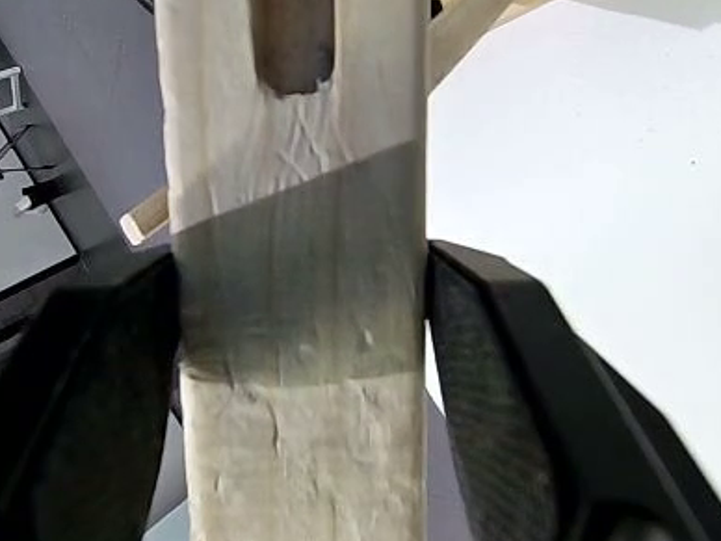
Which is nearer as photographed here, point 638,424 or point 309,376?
point 638,424

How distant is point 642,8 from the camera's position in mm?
265

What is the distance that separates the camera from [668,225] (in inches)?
11.94

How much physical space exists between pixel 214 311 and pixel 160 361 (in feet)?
0.038

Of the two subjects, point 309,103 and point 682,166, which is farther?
point 682,166

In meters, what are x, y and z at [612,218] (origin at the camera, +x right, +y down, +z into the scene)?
(0.142, -0.030, 0.324)

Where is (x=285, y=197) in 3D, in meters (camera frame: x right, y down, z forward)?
(-0.012, -0.012, 0.088)

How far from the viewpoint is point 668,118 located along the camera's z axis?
278 millimetres

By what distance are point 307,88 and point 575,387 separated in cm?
5.9

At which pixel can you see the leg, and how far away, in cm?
(290,240), 8.9 cm

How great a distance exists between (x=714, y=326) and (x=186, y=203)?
31.3cm

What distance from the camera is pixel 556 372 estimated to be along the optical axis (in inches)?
2.60

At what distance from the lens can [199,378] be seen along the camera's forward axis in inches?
3.62

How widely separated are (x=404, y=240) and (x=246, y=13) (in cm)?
4.3

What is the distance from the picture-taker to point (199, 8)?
0.085m

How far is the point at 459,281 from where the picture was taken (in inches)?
3.38

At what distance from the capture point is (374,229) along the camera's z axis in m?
0.090

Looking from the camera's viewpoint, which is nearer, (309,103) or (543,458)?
(543,458)
